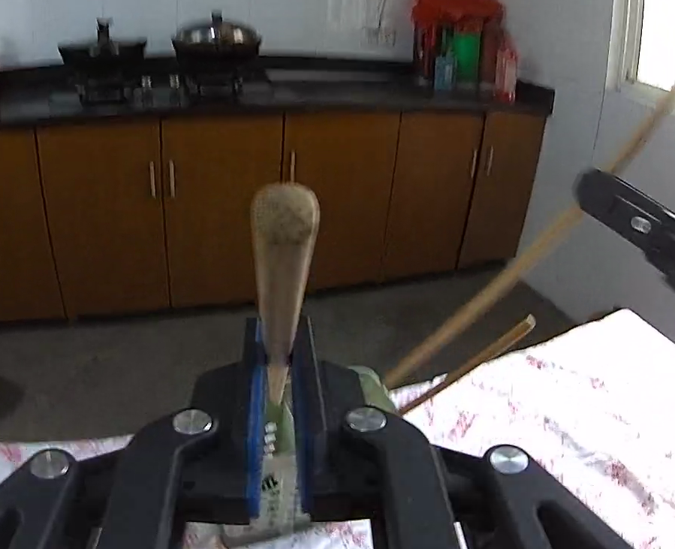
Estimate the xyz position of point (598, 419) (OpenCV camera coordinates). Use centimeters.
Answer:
(33.8, 19.3, 50.7)

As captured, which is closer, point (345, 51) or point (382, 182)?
point (382, 182)

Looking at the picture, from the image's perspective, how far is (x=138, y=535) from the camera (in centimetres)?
5.0

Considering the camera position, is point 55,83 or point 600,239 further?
point 600,239

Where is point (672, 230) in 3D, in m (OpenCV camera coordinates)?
(0.122, -0.011, 0.134)

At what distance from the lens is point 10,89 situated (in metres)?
1.292

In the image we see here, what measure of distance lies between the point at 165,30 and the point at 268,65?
454 millimetres

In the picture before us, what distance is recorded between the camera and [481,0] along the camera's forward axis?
5.804 ft

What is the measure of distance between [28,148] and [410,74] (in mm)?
1645

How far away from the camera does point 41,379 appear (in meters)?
1.191

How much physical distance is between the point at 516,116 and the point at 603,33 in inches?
20.24

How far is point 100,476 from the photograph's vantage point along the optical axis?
6.6cm

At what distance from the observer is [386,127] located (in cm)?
148.5

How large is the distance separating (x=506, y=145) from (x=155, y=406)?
62.38 inches

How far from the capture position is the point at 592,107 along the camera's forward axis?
1535 millimetres

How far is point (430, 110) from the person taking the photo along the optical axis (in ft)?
4.982

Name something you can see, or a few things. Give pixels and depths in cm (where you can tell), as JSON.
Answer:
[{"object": "dark counter", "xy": [128, 104], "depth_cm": 116.1}, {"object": "green perforated utensil holder", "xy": [370, 380]}, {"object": "wooden chopstick", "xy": [284, 247]}]

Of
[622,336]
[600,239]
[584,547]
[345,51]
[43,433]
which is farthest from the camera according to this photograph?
[345,51]
